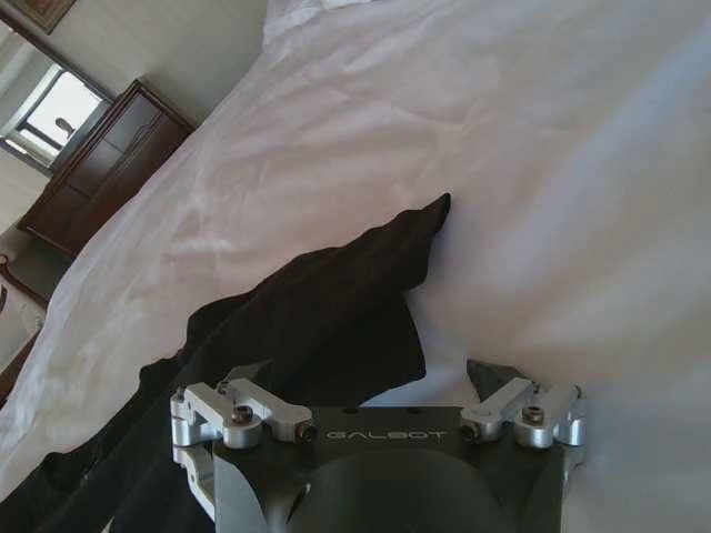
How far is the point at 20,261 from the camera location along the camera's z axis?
8.462ft

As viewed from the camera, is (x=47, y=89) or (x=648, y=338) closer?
(x=648, y=338)

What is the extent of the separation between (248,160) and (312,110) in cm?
12.0

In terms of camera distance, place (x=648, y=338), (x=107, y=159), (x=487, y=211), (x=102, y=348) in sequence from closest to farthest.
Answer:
(x=648, y=338) → (x=487, y=211) → (x=102, y=348) → (x=107, y=159)

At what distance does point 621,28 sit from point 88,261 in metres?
1.275

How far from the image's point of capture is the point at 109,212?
2762 millimetres

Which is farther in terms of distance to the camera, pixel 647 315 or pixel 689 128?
pixel 689 128

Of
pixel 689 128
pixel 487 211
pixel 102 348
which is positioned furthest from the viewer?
pixel 102 348

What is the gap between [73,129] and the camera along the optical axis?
289.0 cm

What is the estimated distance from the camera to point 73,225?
272.6 centimetres

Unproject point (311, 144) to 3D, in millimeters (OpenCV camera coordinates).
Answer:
(-44, -145, 500)

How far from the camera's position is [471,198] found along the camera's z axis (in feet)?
0.777

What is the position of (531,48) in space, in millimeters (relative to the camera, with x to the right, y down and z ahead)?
(122, -150, 291)

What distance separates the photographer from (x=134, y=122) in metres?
2.614

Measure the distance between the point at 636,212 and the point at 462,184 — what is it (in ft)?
0.327

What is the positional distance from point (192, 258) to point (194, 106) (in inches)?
116.06

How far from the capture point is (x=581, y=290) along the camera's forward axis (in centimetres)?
16.5

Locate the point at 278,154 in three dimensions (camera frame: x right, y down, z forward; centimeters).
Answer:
(-9.1, -14.7, 55.3)

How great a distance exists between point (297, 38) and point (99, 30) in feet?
8.583

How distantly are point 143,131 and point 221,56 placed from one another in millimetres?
840

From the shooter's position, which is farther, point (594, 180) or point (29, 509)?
point (29, 509)

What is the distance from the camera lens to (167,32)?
9.436 feet

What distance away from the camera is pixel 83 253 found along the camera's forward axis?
4.364ft
